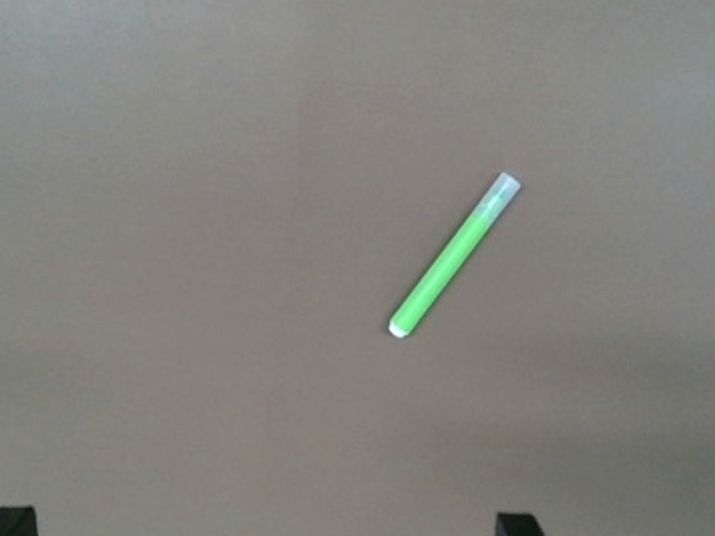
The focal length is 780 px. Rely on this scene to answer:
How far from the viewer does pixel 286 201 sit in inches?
20.93

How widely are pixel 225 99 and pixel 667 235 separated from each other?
31.2 cm

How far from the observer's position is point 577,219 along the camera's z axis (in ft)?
1.738

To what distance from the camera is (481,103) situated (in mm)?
517

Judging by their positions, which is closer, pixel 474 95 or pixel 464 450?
pixel 474 95

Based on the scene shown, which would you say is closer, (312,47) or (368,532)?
(312,47)

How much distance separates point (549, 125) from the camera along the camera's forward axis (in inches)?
20.44

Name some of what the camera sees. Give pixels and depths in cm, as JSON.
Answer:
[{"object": "green pen", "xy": [456, 259], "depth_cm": 52.9}]

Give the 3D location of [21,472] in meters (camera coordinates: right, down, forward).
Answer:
(-0.251, 0.153, 0.572)

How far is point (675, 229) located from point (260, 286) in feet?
0.935

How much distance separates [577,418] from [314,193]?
0.243 m

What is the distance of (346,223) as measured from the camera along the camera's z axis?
53.3 centimetres

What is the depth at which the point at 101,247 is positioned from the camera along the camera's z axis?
1.772 ft

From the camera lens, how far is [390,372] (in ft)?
1.809

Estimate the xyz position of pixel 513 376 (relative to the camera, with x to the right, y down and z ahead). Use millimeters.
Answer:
(108, 75, 550)

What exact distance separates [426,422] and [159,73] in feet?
1.002

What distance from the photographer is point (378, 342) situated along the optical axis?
1.797 feet
